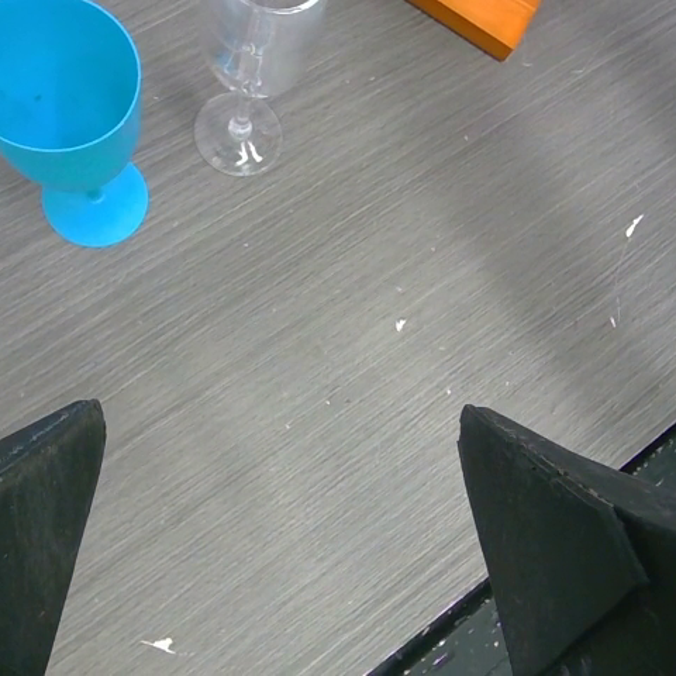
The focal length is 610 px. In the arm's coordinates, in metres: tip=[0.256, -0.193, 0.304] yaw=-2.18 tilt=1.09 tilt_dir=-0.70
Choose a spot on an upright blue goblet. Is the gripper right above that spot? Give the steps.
Upright blue goblet: at (47, 85)
Going straight down, the gripper lands at: (215, 450)
Error right in the picture ≈ -0.105 m
Error up in the picture ≈ 0.199 m
Picture right, in the arm's axes = (cos(yaw), sin(yaw)) = (cos(-2.18), sin(-2.18)) = (-0.572, -0.820)
Picture up, in the arm's axes = (-sin(yaw), cos(yaw)) = (0.820, -0.572)
Move = error right × picture right + error up × picture up = -0.105 × (-0.572, -0.820) + 0.199 × (0.820, -0.572) = (0.223, -0.028) m
Target = tip + move = (0.256, -0.193) + (0.223, -0.028) = (0.479, -0.221) m
Length of the move = √(0.223² + (-0.028)²) = 0.225 m
Lined up (within 0.02 m)? 0.225 ≥ 0.02, so no
